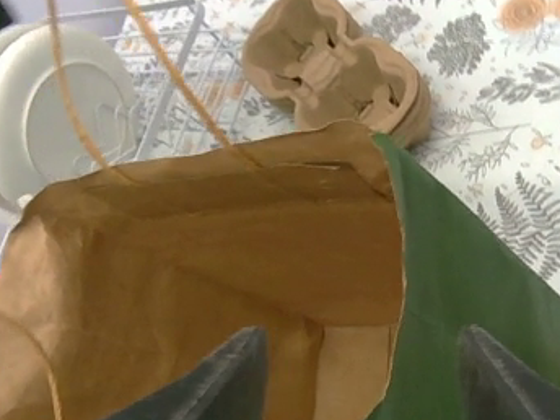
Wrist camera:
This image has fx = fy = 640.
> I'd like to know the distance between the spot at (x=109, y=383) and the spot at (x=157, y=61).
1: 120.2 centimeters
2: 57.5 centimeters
2: 57.5 centimeters
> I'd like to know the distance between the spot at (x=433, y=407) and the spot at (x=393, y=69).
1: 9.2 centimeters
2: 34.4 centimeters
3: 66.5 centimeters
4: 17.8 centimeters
2: 34.4 centimeters
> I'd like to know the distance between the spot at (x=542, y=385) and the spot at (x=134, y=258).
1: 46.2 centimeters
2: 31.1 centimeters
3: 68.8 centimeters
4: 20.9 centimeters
2: 31.1 centimeters
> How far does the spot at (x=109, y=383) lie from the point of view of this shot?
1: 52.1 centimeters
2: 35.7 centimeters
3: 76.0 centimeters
2: 35.7 centimeters
